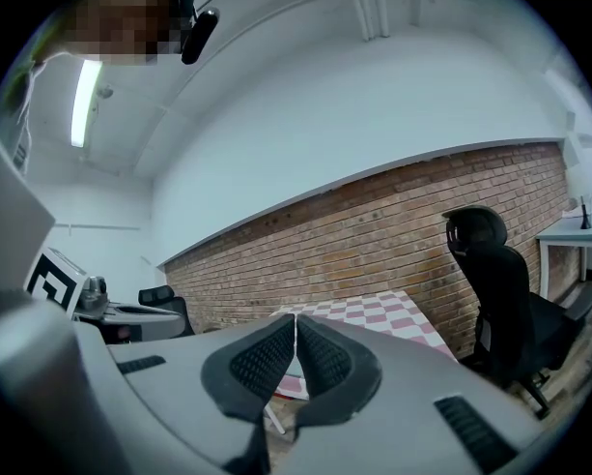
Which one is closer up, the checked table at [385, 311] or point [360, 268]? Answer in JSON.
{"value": "checked table at [385, 311]"}

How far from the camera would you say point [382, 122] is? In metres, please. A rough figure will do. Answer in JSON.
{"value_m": 0.65}

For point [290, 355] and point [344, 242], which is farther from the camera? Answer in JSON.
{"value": "point [344, 242]"}

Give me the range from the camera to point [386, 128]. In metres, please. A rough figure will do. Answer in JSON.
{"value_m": 0.64}

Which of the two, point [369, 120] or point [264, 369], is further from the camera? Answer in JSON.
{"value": "point [369, 120]"}

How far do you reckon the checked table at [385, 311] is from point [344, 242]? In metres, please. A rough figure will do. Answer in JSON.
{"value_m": 0.45}

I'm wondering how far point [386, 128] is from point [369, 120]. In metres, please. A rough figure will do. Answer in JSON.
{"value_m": 0.11}

